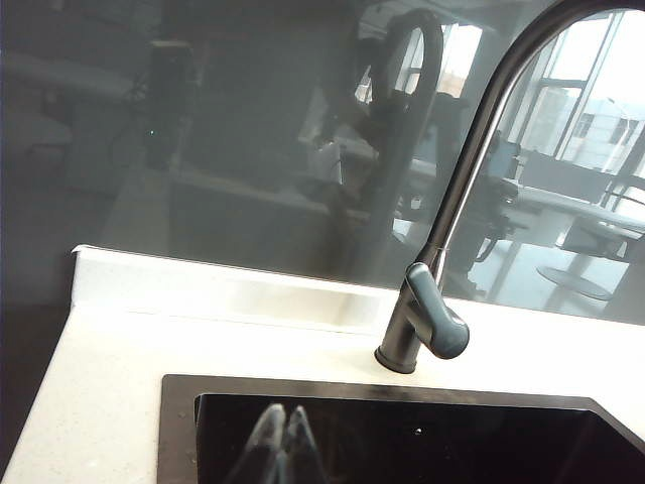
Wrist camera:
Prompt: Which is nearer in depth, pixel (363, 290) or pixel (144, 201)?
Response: pixel (144, 201)

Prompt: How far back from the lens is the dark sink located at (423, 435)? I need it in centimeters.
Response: 46 centimetres

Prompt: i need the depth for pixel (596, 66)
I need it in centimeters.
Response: 55 centimetres

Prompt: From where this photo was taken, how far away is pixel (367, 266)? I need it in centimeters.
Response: 55 centimetres

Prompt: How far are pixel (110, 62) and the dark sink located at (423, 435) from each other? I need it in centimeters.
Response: 45 centimetres

